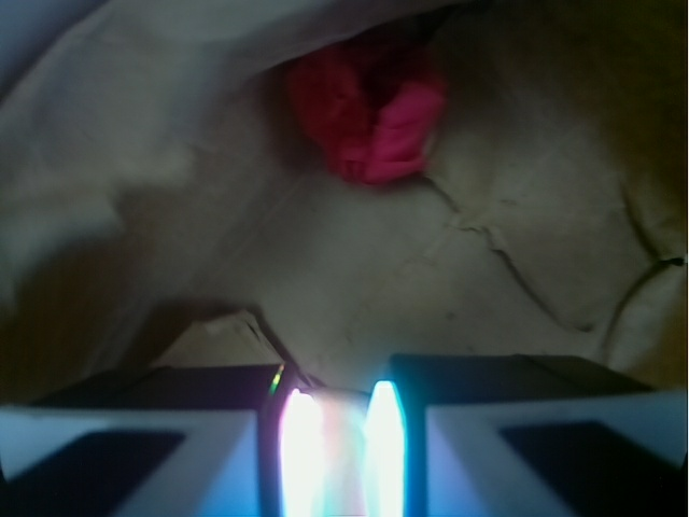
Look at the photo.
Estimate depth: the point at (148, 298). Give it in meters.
Close to 0.173 m.
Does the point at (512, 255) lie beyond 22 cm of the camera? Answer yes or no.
No
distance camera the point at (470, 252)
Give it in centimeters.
Somewhere near 17.0 cm.
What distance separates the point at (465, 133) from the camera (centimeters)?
The camera is 15.7 cm from the point at (465, 133).
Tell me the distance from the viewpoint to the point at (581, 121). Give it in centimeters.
Estimated at 14.9 cm.
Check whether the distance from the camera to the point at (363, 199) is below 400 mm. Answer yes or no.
Yes
